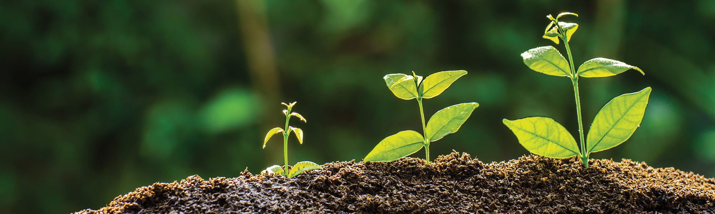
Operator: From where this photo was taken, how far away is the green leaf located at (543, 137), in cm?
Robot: 31.9 cm
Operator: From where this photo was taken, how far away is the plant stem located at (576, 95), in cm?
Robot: 32.0 cm
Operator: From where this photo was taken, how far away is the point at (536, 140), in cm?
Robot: 31.7 cm
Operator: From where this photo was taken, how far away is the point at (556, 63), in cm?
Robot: 31.1 cm
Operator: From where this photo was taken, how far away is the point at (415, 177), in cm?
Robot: 31.1 cm
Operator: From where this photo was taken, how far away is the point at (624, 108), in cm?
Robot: 32.1 cm
